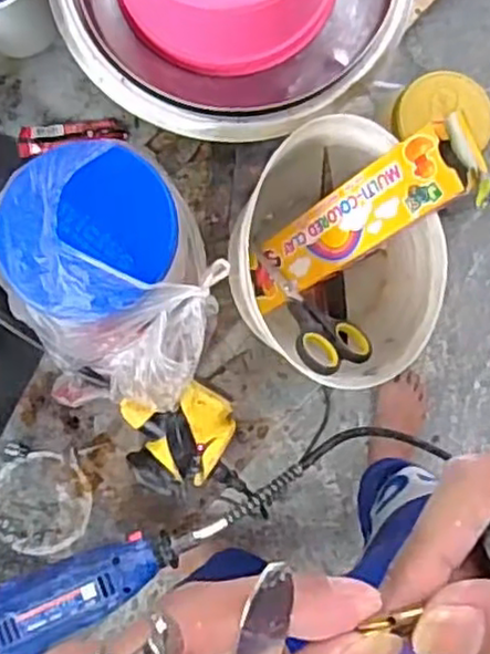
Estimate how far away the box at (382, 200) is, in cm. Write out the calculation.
Edge pixels: (252, 281), (473, 141)
Physical span ≈ 18.2 cm
Span in pixels = √((473 − 252)² + (281 − 141)²) = 262 px
Focal length ≈ 740 px
Distance = focal length × physical span / span in pixels = 740 × 18.2 / 262 = 51.4 cm
